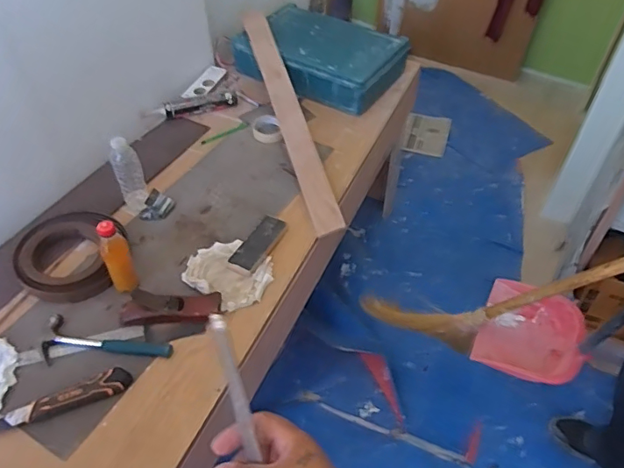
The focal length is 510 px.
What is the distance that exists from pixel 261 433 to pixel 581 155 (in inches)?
72.57

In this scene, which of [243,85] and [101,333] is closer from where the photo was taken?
[101,333]

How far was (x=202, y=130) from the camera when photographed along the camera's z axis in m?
1.430

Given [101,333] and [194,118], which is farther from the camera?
[194,118]

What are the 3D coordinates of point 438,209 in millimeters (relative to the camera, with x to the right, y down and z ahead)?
(527, -100, 2090)

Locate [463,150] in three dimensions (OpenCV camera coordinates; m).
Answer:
(0.769, -0.425, 2.551)

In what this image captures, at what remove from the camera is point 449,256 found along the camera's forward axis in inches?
74.84

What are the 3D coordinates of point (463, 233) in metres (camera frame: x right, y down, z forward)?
(0.600, -0.002, 1.990)

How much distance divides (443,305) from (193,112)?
38.08 inches

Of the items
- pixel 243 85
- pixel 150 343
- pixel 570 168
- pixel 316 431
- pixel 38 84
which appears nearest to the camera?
pixel 150 343

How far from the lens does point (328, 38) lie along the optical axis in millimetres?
1575

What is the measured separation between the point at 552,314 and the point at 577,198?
0.752m

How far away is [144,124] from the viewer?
1.446 metres

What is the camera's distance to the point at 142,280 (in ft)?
3.527

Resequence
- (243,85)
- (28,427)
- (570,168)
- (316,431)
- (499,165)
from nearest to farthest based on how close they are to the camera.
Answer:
(28,427), (316,431), (243,85), (570,168), (499,165)

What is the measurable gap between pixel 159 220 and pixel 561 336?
104.7 cm

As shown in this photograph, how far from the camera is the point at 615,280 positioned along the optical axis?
145.8 cm

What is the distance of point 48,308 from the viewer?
40.43 inches

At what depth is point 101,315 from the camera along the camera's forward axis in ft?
3.346

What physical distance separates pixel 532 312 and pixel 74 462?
1107 mm

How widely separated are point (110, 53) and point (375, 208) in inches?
42.54

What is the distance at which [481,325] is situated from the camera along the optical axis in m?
1.299
